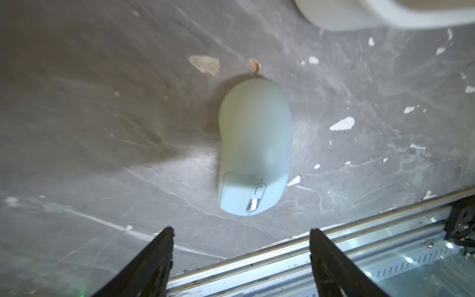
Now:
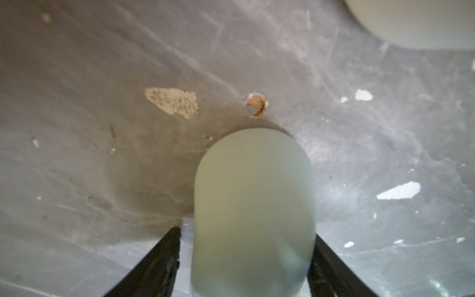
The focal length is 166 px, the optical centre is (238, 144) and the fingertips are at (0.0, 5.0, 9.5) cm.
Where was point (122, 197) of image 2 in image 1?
[168, 133]
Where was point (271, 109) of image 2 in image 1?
[262, 69]
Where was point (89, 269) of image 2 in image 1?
[139, 196]
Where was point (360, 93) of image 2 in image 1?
[312, 59]
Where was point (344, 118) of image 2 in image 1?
[304, 74]
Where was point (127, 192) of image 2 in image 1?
[172, 129]
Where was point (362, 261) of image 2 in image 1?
[326, 180]
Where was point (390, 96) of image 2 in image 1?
[328, 60]
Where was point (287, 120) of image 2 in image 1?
[272, 75]
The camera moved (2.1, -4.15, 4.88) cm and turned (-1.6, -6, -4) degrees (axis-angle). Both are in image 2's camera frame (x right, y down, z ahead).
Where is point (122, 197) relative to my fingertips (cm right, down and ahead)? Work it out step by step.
Same point in image 1: (168, 133)
Lens distortion: small
With the camera's turn undone = (168, 133) rotated by (1.6, 6, 4) degrees = (189, 125)
Shift in y = 125 - 197 = -72 px
Pixels from centre = 125 - 144 = -19 px
Depth = (focal length × move down - pixels from centre × move ahead) / shift = (166 × (-4.15) - (-19) × 4.88) / (-72) = (-688.9 - (-92.72)) / (-72) = -596.18 / (-72) = 8.3 cm
Right of the camera = (x - centre x) × depth / focal length = (122 - 238) × 8.3 / 166 = -5.8 cm
Down from the camera = (y - centre y) × depth / focal length = (197 - 144) × 8.3 / 166 = 2.7 cm
Offset = (right, down, depth) - fingertips = (-5.8, 2.7, 8.3) - (0.0, 5.0, 9.5) = (-5.8, -2.3, -1.2) cm
Would the fingertips close on that exact spot? no
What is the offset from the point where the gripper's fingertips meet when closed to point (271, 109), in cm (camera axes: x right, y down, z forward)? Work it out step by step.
Same point in image 1: (262, 69)
Lens distortion: small, but non-square pixels can throw off triangulation
Estimated depth ≈ 7.7 cm
Right of the camera = (x - centre x) × depth / focal length = (271 - 238) × 7.7 / 166 = 1.5 cm
Down from the camera = (y - centre y) × depth / focal length = (109 - 144) × 7.7 / 166 = -1.6 cm
Offset = (right, down, depth) - fingertips = (1.5, -1.6, 7.7) - (0.0, 5.0, 9.5) = (1.5, -6.6, -1.8) cm
Would the fingertips close on that exact spot? no
